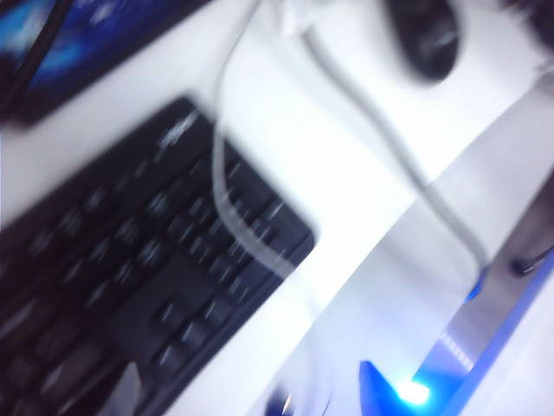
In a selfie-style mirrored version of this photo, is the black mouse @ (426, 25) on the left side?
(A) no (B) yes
(B)
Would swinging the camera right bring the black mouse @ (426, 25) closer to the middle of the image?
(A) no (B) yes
(B)
